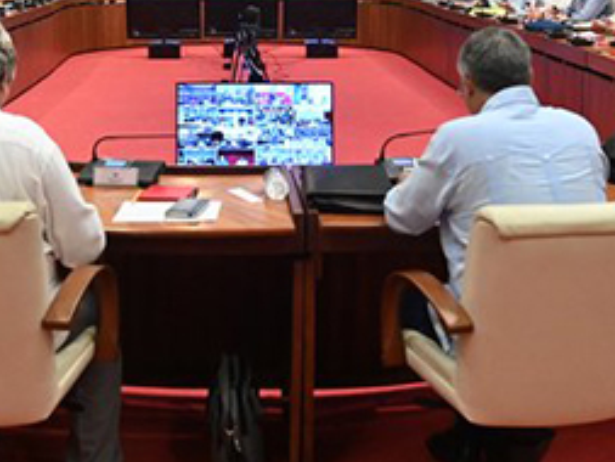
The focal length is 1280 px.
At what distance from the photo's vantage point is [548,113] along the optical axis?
2.65 metres

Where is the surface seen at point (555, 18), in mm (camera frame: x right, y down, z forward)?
(1811, -1558, 9311)

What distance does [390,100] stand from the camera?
9547 millimetres

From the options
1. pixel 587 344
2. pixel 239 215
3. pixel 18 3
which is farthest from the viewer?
pixel 18 3

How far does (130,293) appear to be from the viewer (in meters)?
3.38

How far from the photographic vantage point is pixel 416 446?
3189mm

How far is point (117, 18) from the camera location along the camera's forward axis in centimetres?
1352

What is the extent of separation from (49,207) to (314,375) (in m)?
0.98

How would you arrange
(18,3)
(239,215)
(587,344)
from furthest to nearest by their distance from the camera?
(18,3)
(239,215)
(587,344)

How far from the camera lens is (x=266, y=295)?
3.37 metres

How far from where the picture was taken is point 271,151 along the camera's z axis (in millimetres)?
3573

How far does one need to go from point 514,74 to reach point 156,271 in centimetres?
116

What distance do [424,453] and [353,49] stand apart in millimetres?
10870

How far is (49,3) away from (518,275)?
31.9 feet

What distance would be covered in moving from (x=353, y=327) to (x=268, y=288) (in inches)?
10.4

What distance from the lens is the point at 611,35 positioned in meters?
7.74

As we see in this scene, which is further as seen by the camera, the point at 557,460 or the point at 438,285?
the point at 557,460

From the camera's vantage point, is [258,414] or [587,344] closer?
[587,344]

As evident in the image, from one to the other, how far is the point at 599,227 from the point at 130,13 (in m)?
11.6

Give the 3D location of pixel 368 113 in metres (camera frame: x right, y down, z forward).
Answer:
(0.42, -0.83, 8.91)

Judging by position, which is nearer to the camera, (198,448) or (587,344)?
(587,344)

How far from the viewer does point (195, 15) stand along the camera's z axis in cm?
1332

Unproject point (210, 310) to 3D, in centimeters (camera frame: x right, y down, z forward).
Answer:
(-26, 21, 338)
